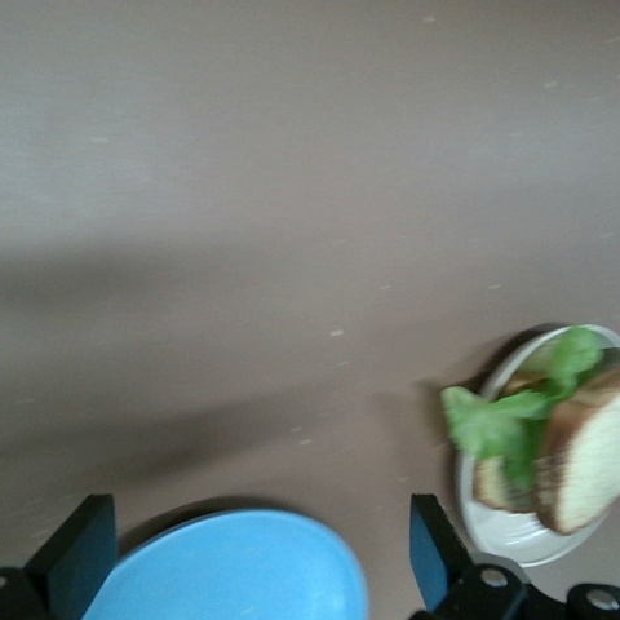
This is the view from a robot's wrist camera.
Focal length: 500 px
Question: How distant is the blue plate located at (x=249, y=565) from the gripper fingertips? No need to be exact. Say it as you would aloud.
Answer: seventeen centimetres

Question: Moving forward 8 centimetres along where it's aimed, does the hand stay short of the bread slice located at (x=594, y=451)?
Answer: yes

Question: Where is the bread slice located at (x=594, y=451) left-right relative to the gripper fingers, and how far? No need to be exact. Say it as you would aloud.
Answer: twenty-one centimetres to the right

